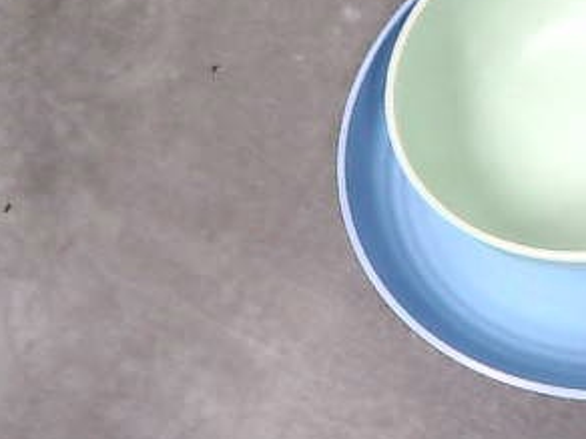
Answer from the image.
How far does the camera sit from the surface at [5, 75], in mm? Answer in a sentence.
From the viewpoint of this photo, the surface at [5, 75] is 482 mm away.
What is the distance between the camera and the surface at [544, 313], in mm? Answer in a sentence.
The depth of the surface at [544, 313] is 333 mm.
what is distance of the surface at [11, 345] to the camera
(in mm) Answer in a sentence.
Seen from the camera, the surface at [11, 345] lies at a depth of 414 mm.
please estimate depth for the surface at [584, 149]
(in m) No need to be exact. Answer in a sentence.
The z-distance from the camera to the surface at [584, 149] is 0.36 m.
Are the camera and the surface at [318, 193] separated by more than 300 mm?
yes
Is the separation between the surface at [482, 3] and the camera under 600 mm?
yes
